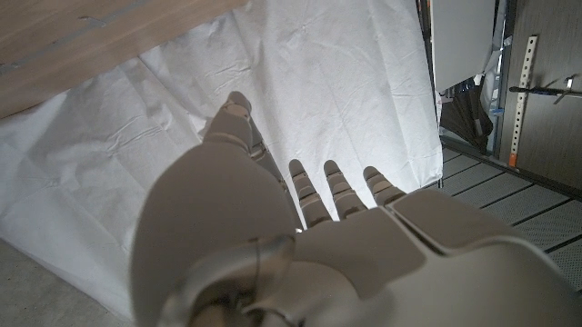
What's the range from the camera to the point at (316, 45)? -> Approximately 58.5cm.
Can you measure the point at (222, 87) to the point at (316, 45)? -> Approximately 29.8cm.
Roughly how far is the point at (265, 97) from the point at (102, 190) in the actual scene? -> Approximately 58.8cm.
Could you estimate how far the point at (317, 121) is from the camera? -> Approximately 66.0cm.
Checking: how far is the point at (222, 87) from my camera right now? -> Approximately 60.5cm.
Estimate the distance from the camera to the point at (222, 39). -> Approximately 56.7cm.
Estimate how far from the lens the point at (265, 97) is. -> Approximately 62.2cm.
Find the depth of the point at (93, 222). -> Approximately 67.6cm.
